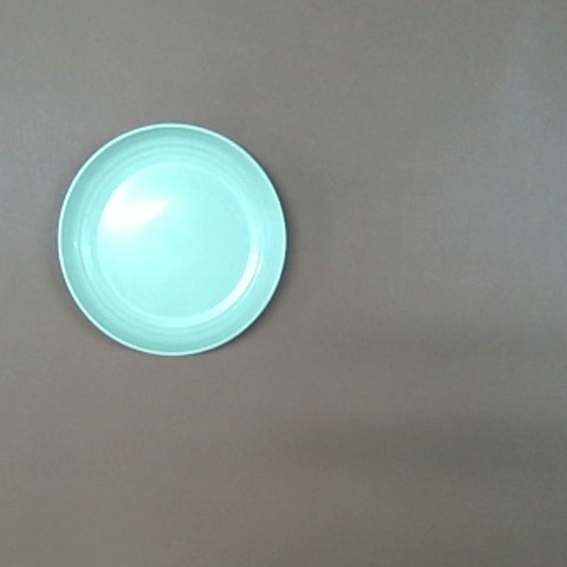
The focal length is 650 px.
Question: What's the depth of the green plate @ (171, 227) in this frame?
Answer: 0.585 meters.

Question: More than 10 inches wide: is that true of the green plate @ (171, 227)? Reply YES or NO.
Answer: NO.

